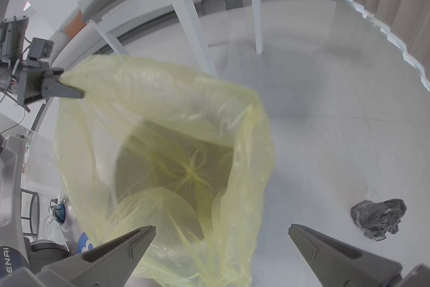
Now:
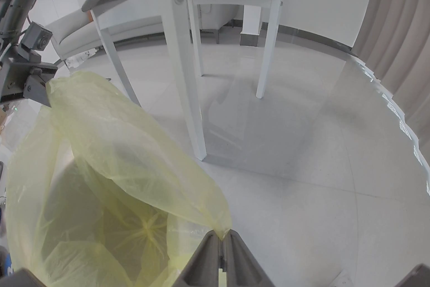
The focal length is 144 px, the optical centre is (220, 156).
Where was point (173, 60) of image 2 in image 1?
[188, 37]
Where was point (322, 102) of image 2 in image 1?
[320, 45]
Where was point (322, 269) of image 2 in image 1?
[350, 188]
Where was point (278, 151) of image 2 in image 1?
[289, 95]
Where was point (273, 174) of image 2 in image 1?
[289, 115]
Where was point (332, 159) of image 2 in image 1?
[339, 93]
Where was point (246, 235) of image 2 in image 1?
[278, 168]
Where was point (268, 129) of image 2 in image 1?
[276, 79]
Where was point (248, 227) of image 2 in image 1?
[279, 161]
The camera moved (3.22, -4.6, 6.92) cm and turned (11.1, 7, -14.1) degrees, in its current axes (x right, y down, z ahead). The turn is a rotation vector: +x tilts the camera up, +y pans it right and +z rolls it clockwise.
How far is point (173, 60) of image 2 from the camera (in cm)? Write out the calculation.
Match in image 1: (188, 37)
Lens distortion: too large to triangulate
Depth ≈ 18.5 cm
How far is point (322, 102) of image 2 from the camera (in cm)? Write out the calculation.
Match in image 1: (320, 45)
Lens distortion: too large to triangulate
Depth ≈ 55.9 cm
